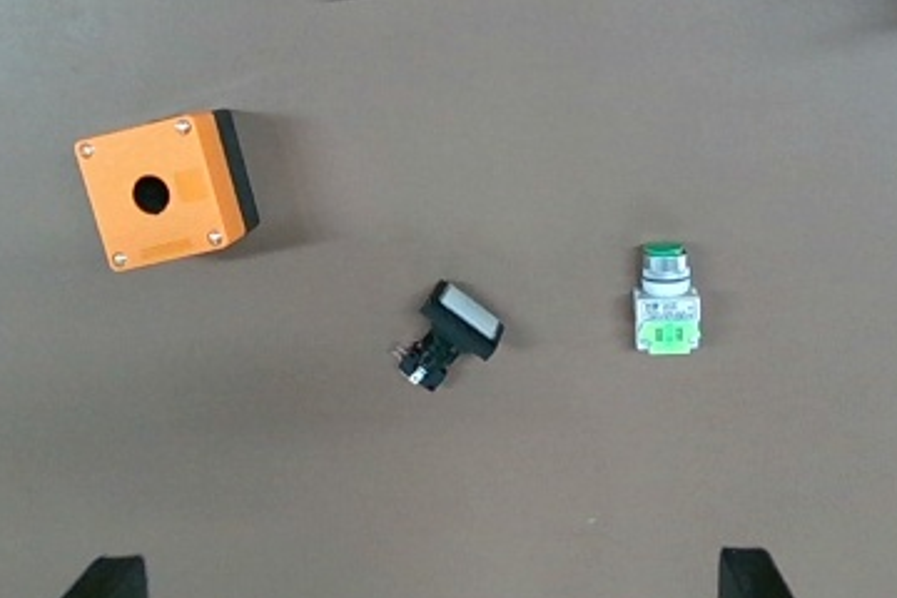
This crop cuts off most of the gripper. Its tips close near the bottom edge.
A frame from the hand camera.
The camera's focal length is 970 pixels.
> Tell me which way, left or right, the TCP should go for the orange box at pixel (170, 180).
left
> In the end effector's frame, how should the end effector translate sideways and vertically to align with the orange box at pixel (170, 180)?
17.2 centimetres left / 4.3 centimetres up
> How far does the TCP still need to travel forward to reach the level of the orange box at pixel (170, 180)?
37.2 centimetres
